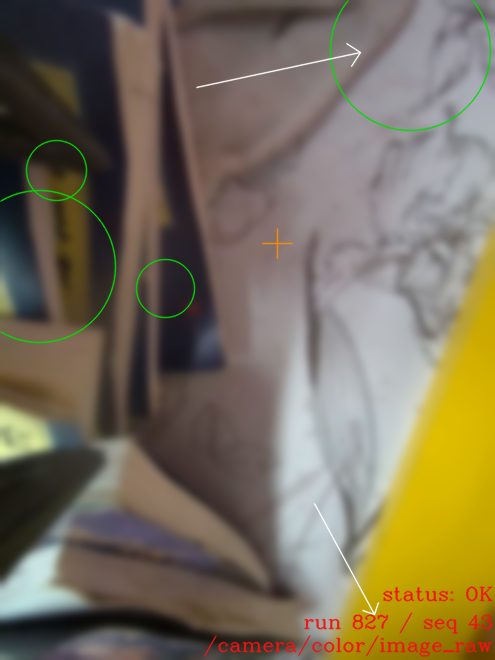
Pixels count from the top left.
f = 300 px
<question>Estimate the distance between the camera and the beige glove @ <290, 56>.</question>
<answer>118 mm.</answer>
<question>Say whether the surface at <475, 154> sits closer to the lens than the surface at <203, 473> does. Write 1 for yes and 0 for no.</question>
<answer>1</answer>
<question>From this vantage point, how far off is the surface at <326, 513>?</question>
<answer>232 mm.</answer>
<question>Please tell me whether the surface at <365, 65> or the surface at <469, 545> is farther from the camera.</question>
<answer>The surface at <469, 545>.</answer>
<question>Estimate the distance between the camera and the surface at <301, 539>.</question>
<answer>242 mm.</answer>
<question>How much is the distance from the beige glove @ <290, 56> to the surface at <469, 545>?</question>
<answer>329 mm.</answer>
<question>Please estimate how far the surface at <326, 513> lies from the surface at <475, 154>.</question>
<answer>246 mm.</answer>
